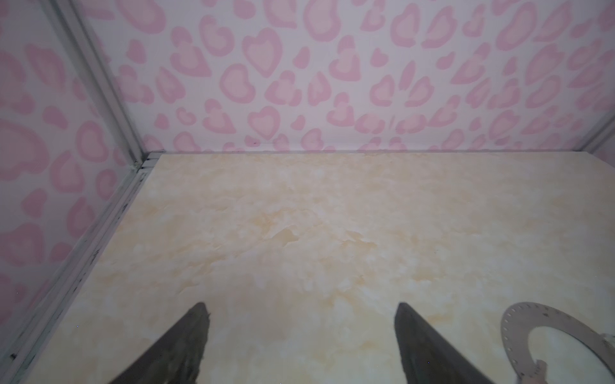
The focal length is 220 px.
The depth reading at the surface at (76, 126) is 36 centimetres.
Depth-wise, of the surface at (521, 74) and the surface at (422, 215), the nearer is the surface at (422, 215).
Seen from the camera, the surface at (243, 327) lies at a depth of 25 centimetres.
